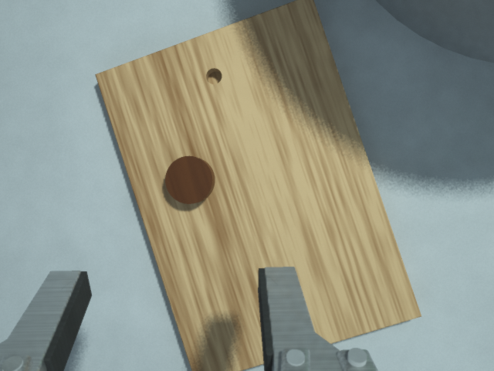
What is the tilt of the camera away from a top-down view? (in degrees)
5
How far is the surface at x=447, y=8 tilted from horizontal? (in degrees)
88
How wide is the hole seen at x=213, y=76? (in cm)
0.7
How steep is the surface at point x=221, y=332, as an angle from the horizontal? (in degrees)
0
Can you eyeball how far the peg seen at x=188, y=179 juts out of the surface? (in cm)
0.7
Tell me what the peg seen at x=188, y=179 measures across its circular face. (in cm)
2.1
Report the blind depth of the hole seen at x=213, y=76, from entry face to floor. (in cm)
0.6
